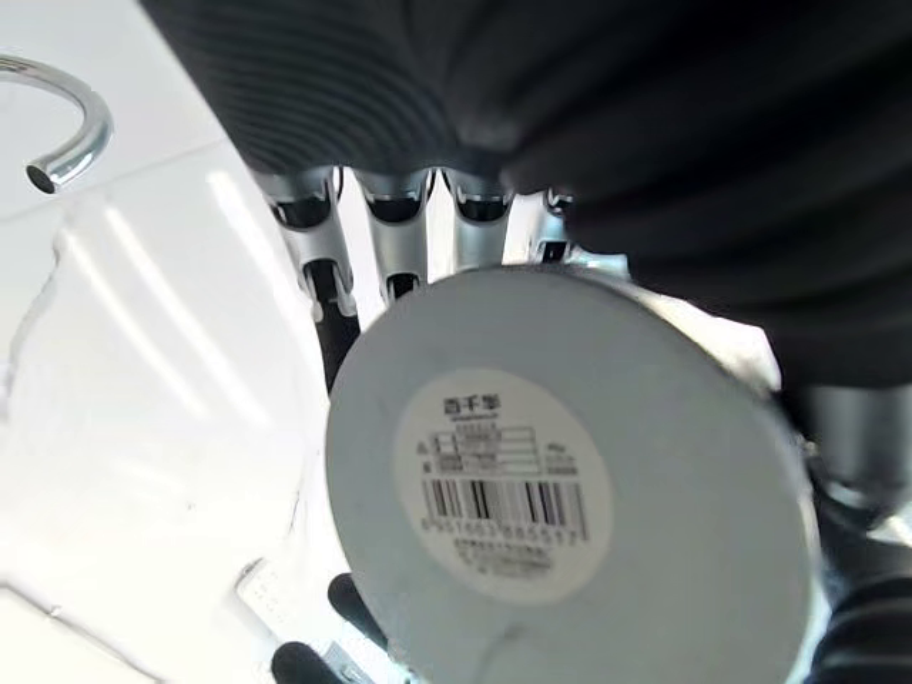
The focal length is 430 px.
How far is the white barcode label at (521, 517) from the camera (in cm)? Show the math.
Physical size ~ 5.5 cm
Opposite edges: (441, 378), (567, 595)
Size in pixels = sqrt((567 - 441)**2 + (595 - 378)**2) = 251 px
Distance from the camera = focal length * physical size / size in pixels = 430 * 5.5 / 251 = 9.4 cm
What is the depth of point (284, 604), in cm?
73.9
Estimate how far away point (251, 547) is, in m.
0.68
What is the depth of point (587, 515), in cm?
8.9
